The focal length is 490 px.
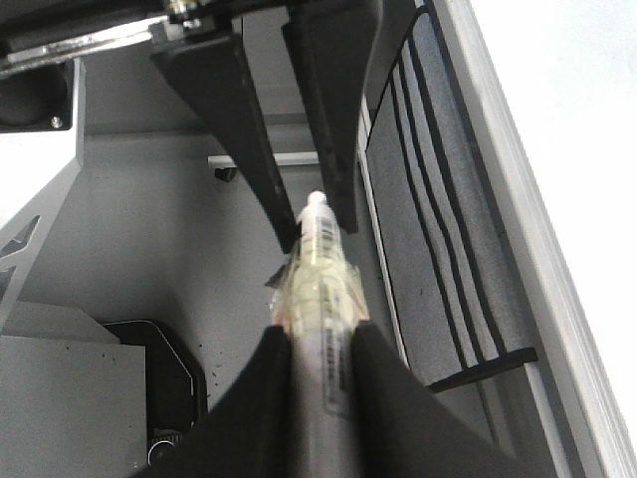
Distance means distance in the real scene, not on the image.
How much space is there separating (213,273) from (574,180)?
0.944 metres

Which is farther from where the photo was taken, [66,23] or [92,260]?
[92,260]

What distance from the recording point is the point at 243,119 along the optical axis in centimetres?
13.2

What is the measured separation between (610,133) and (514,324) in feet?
0.595

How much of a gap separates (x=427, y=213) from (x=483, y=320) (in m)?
0.150

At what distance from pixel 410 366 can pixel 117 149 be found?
96.3 cm

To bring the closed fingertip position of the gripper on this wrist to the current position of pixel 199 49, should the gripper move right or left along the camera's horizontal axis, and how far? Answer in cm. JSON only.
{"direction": "left", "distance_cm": 3.1}

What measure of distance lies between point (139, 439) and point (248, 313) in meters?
0.388

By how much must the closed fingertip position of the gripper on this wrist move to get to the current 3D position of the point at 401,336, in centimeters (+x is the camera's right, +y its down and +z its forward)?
(11.3, 12.2, 58.3)

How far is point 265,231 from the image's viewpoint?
47.79 inches

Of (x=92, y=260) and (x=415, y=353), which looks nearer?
(x=415, y=353)

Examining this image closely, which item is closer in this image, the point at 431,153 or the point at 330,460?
the point at 330,460

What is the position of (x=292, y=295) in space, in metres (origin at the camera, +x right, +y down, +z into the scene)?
(-0.008, 0.017, 0.126)

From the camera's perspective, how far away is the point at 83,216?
1175 mm

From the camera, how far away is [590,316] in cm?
29.8

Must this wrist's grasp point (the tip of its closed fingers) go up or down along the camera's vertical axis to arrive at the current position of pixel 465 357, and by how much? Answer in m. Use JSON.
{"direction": "down", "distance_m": 0.098}

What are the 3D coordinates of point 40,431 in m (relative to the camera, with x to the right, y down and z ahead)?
(-0.316, 0.227, 0.549)

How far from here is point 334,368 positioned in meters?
0.098

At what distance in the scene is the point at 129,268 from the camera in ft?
3.715

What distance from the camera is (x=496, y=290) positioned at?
1.436 ft

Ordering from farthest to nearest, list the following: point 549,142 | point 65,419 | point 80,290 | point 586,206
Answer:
point 80,290, point 65,419, point 549,142, point 586,206

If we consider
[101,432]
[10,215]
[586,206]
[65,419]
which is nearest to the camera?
[586,206]

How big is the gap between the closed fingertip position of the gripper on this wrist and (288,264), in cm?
3.8

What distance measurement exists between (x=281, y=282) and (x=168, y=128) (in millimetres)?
1230

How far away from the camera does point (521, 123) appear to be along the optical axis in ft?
1.156

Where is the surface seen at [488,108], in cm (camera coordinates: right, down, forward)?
(12.5, -9.1, 37.1)

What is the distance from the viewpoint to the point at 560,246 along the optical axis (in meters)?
0.317
